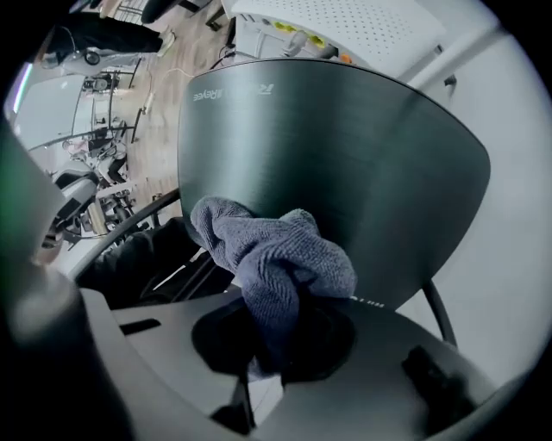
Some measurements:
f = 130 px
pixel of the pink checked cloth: Not in frame
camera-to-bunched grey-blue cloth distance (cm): 5.8
